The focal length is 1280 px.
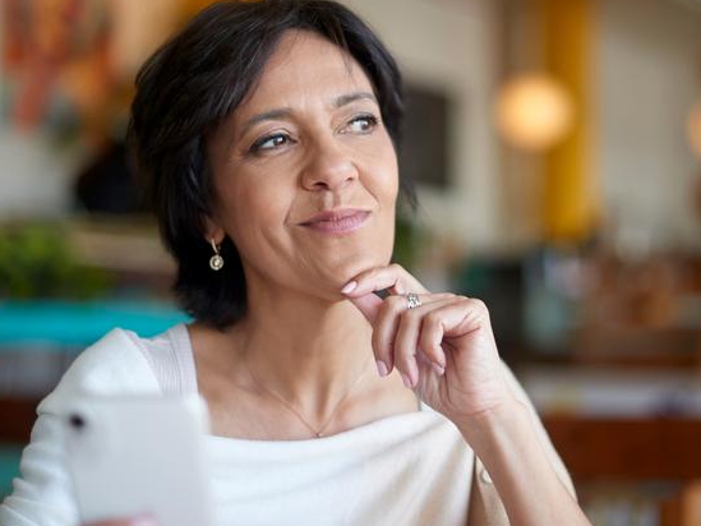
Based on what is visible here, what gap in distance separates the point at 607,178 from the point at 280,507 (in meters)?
12.6

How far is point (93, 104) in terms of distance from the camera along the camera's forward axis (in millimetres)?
7501

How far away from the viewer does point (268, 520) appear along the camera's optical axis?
1487 mm

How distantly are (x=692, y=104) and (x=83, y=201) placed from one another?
33.1ft

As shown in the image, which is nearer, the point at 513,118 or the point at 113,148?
the point at 113,148

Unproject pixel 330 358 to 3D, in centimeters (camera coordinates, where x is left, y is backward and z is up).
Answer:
(3, -161, -12)

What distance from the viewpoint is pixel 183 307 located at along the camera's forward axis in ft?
5.70

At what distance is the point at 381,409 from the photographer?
1601 mm

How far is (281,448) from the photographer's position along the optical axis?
152 centimetres

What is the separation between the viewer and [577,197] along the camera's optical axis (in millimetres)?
11749

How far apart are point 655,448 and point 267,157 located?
952 mm

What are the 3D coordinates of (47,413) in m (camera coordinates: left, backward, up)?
(0.33, -1.41, -0.16)

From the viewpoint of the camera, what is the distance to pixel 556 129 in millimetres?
9625

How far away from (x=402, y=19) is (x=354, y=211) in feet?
31.5

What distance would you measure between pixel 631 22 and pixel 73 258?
8.80m

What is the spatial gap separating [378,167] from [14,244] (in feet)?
11.6

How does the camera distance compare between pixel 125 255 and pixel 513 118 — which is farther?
pixel 513 118

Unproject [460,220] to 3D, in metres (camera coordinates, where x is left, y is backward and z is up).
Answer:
(-1.01, -11.69, 0.39)

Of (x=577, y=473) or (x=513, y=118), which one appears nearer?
(x=577, y=473)

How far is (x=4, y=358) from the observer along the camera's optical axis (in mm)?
5607

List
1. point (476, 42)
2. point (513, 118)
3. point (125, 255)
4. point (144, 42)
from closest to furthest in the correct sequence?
1. point (125, 255)
2. point (144, 42)
3. point (513, 118)
4. point (476, 42)

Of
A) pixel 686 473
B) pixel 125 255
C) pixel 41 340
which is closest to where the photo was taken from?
pixel 686 473

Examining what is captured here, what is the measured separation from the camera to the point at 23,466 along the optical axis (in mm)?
1391
